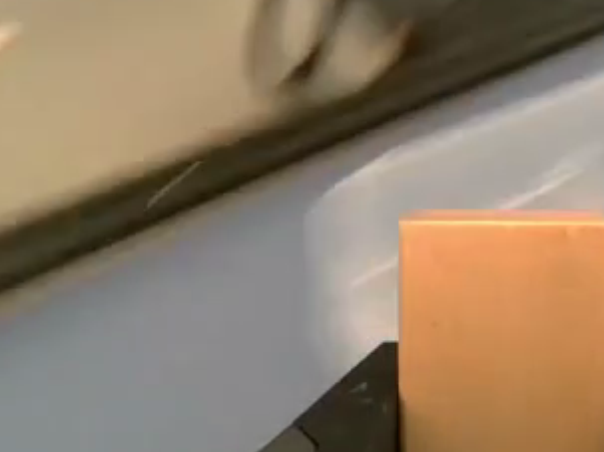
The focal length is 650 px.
The point at (238, 305) is how far from the camera (mm)?
271
The point at (553, 122) is how far from the camera (mm)?
345
The point at (64, 383) is how far from the camera (mm)?
247
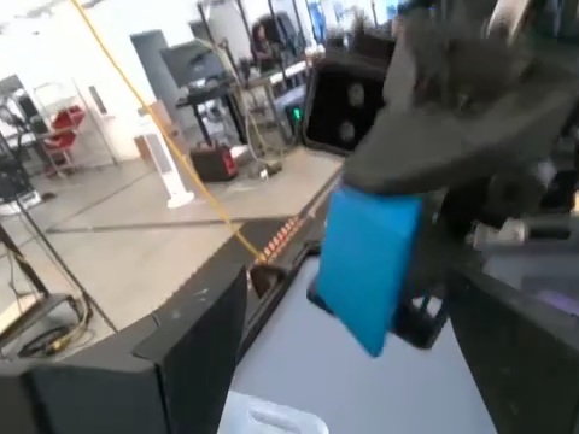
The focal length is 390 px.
The point at (216, 392) is how far from the camera (mm)?
83
The point at (188, 341) is how far from the camera (mm)?
68
The point at (239, 414) is how far from the camera (mm)?
352
